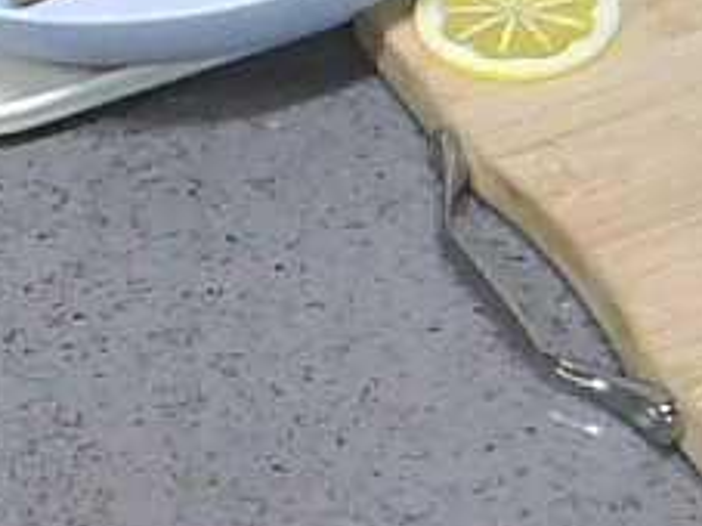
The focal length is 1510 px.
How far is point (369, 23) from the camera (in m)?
0.45
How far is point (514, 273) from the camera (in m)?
0.39
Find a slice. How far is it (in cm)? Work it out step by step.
Location: (508, 13)
Edge pixels: (412, 12), (616, 12)
Span in the image = 616 − 412 = 204 px
Physical span ≈ 5.7 cm
Distance from the camera = focal length × physical span / span in the image = 1510 × 5.7 / 204 = 42.2 cm
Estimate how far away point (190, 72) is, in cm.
45.3
